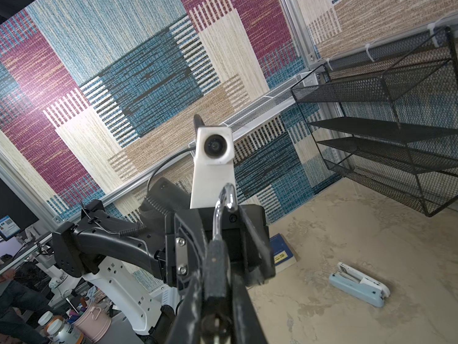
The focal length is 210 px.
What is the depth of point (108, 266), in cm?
44.5
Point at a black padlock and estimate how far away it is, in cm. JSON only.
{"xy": [216, 266], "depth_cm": 9.2}
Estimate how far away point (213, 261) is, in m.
0.09
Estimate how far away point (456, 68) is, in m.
0.34
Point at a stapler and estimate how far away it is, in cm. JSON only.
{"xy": [358, 283], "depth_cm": 43.4}
